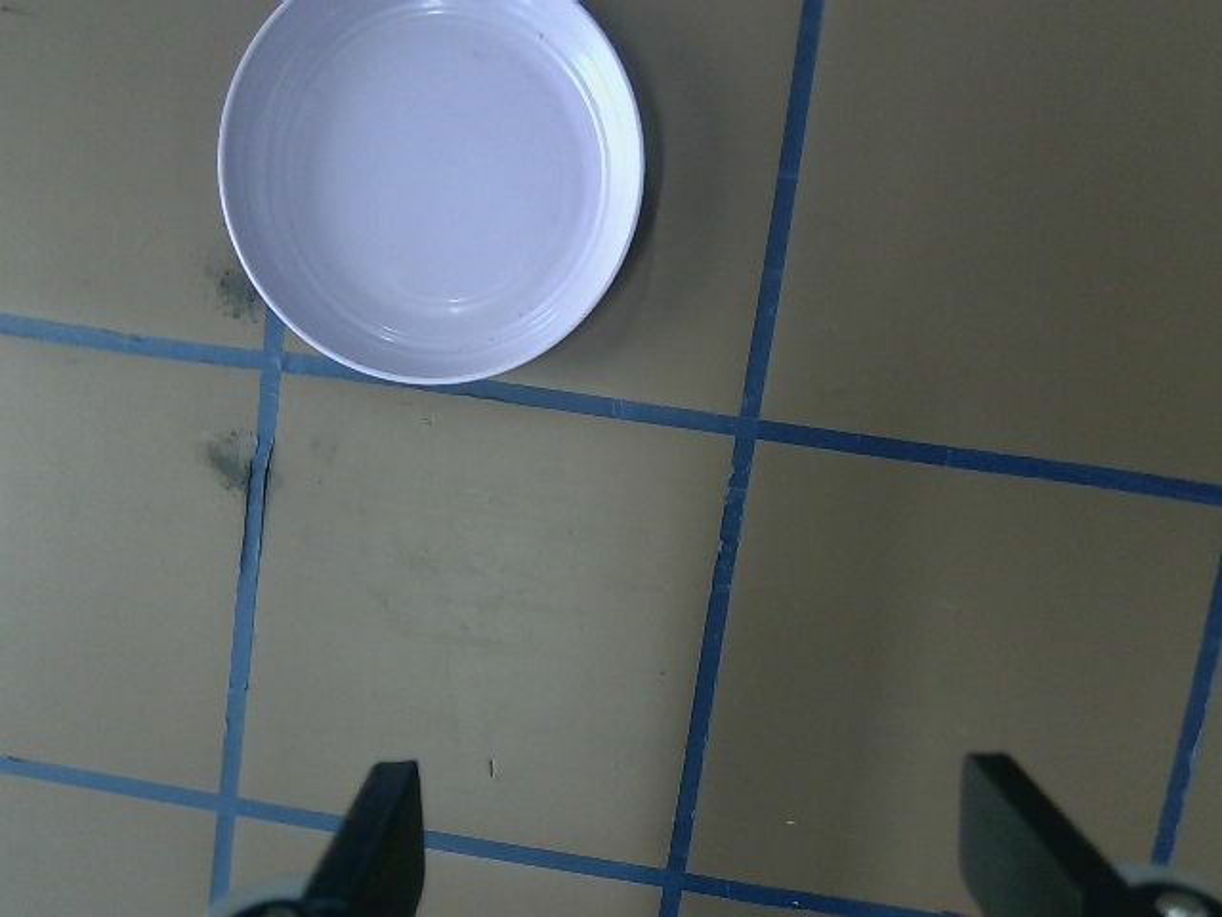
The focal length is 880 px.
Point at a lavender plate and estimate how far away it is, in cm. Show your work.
Pixel: (430, 182)
Endpoints: (220, 191), (644, 191)
Size in pixels = 644 - 220 = 424 px
Real size ≈ 20.0 cm
Distance from the camera = focal length × real size / size in pixels = 880 × 20.0 / 424 = 41.5 cm
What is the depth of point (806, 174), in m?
0.42
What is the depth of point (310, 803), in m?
0.47
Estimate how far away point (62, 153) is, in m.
0.45
